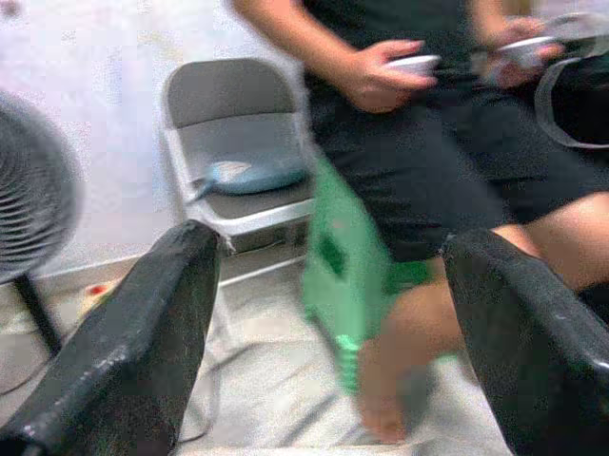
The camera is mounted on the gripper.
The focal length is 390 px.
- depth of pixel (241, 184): 979 mm
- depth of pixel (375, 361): 749 mm
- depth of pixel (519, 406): 69 mm
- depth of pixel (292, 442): 837 mm
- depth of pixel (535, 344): 64 mm
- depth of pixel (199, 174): 1135 mm
